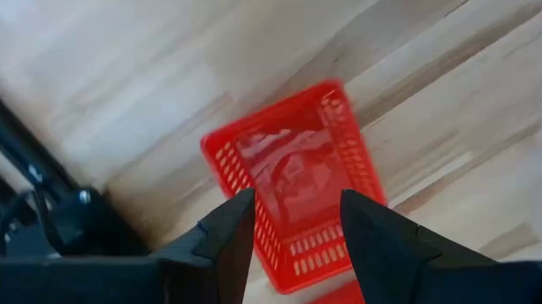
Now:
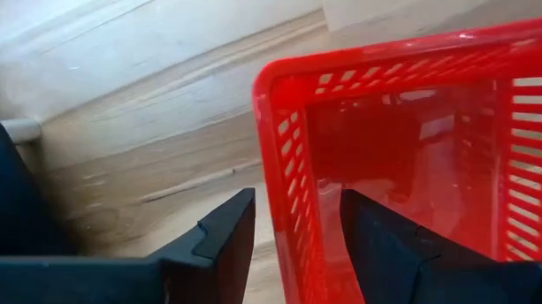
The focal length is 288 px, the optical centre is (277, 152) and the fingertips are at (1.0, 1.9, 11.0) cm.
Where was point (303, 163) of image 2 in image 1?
[243, 171]
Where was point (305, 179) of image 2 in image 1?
[246, 179]
